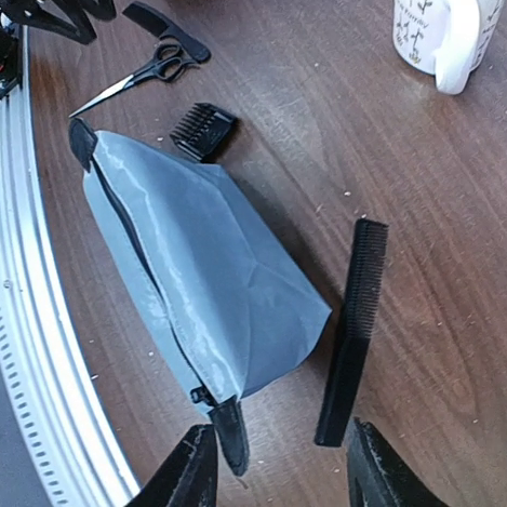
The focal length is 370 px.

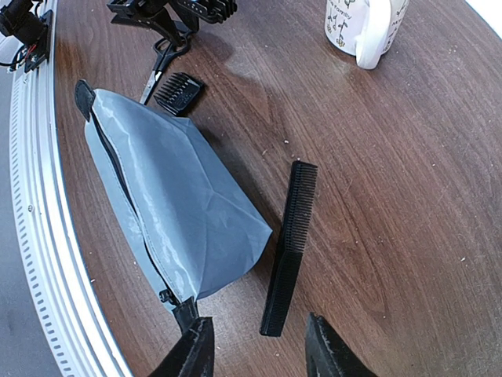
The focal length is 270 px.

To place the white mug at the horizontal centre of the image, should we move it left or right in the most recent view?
Left.
